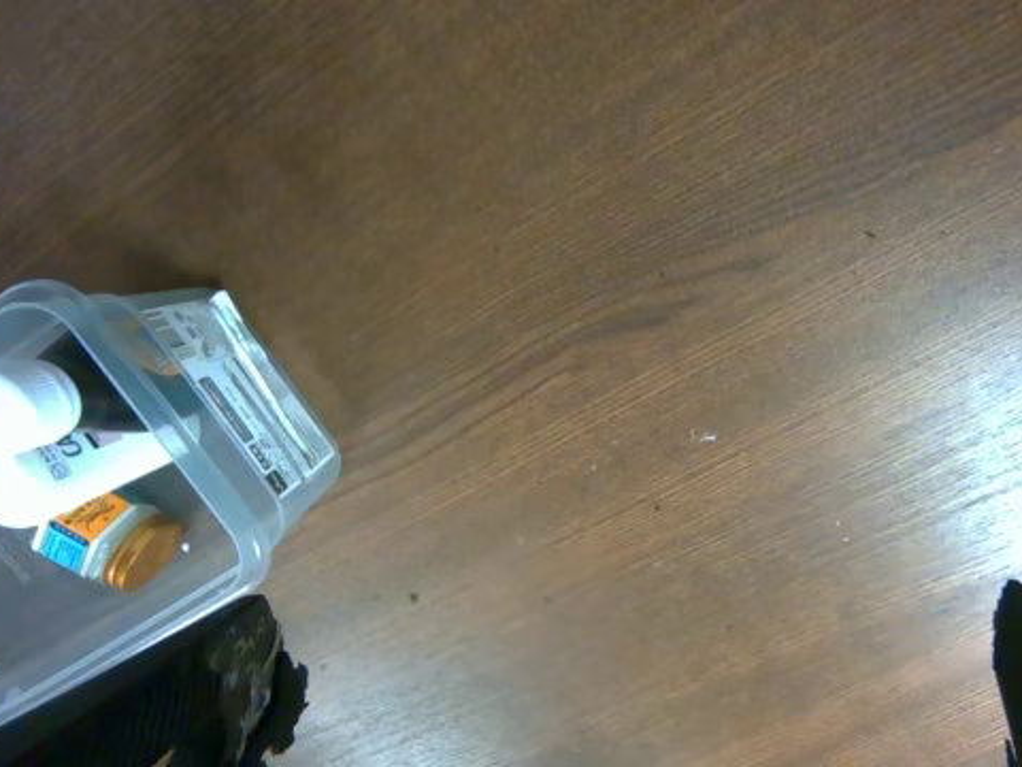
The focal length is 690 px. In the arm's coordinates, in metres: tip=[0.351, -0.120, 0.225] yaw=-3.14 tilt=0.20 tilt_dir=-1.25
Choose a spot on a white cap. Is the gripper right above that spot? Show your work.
White cap: at (15, 397)
Going straight down, the gripper lands at: (644, 338)
Offset right in the picture ≈ -0.203 m
Offset up in the picture ≈ -0.003 m
Picture right, in the arm's axes = (cos(yaw), sin(yaw)) = (cos(-3.14), sin(-3.14)) = (-1.000, -0.002)
Picture up, in the arm's axes = (-sin(yaw), cos(yaw)) = (0.002, -1.000)
Move = offset right · picture right + offset up · picture up = -0.203 · (-1.000, -0.002) + (-0.003) · (0.002, -1.000) = (0.203, 0.003) m
New position = tip + move = (0.351, -0.120) + (0.203, 0.003) = (0.554, -0.117) m
Distance to move = √(0.203² + 0.003²) = 0.203 m
Lined up (within 0.02 m)? 0.203 ≥ 0.02, so no
